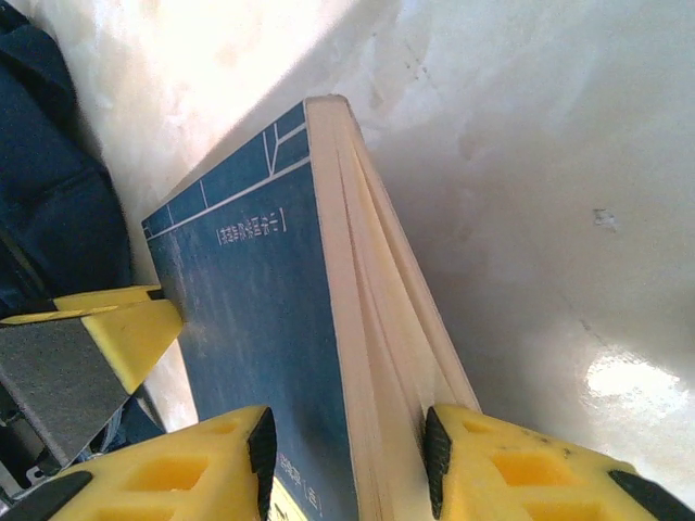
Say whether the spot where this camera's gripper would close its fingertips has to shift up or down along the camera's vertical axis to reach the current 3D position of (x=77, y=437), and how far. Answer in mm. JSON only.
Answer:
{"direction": "down", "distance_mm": 30}

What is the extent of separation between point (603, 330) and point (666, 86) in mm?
54

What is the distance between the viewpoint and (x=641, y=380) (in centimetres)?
10.0

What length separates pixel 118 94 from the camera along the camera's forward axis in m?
0.212

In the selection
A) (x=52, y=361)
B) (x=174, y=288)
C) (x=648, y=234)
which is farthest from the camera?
(x=174, y=288)

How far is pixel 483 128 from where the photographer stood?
105 mm

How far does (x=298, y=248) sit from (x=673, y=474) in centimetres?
10.5

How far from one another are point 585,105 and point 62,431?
197mm

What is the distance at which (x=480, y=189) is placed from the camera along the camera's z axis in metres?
0.110

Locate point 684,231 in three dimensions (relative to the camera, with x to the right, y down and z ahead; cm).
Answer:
(6.9, -0.7, 8.6)

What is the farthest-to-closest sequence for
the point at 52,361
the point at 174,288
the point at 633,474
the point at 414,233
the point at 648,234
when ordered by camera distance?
the point at 174,288 > the point at 52,361 > the point at 414,233 > the point at 648,234 > the point at 633,474

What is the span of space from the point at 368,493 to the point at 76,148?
0.240 metres

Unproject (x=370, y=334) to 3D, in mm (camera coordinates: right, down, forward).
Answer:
(4, 13, 80)

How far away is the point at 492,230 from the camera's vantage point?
112 millimetres

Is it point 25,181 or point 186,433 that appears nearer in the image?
point 186,433

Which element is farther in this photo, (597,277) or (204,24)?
(204,24)

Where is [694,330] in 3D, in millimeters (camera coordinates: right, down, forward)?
(74, 14, 90)

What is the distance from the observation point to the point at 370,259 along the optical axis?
0.080 m

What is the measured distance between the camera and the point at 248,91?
0.502 ft

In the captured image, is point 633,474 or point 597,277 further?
point 597,277

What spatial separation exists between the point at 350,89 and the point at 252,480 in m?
0.105

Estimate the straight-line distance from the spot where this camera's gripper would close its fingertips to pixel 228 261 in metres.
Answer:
0.058

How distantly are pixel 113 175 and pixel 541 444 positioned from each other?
0.254 metres

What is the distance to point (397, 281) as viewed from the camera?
0.084m

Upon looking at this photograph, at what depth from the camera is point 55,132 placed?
0.221m

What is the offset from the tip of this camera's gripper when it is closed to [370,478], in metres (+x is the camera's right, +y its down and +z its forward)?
(0.004, 0.005, -0.012)

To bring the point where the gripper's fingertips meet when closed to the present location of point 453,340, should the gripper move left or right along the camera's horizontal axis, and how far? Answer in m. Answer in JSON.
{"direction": "right", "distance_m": 0.032}
